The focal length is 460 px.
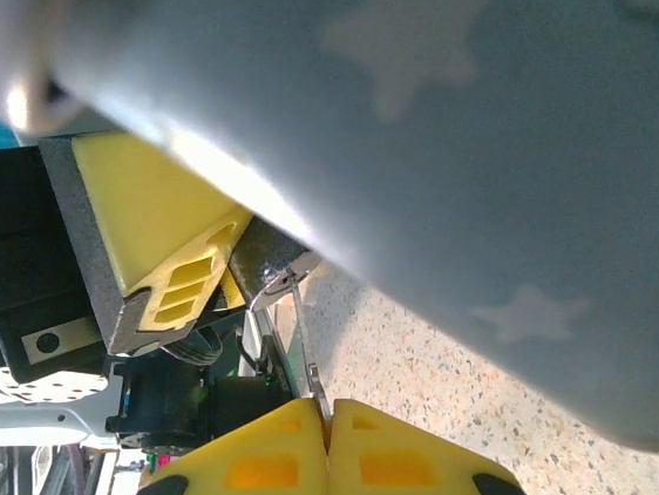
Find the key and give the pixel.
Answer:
(304, 339)

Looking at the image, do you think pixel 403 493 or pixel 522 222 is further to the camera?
pixel 403 493

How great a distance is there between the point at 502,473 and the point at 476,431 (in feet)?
0.377

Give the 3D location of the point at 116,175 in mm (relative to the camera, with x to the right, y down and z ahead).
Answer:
(-42, -14, 90)

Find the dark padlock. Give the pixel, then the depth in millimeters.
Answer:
(264, 257), 98 millimeters

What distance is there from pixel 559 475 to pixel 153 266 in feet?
0.411

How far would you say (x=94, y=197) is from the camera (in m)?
0.090

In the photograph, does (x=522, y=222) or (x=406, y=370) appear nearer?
(x=522, y=222)

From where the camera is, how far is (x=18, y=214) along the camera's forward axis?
12.9 cm

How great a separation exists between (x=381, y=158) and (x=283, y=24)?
0.043 ft

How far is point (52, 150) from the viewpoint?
0.103 meters

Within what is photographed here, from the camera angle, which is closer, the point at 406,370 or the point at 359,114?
the point at 359,114

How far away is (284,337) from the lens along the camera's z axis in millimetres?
475

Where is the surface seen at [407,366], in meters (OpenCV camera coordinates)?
(0.038, 0.058, 0.223)

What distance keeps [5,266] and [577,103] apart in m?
0.146

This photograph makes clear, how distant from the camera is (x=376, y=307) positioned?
26.2 cm

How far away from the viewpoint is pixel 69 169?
0.096 metres

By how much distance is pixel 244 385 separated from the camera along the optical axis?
0.436 m

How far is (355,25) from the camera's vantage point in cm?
3.5
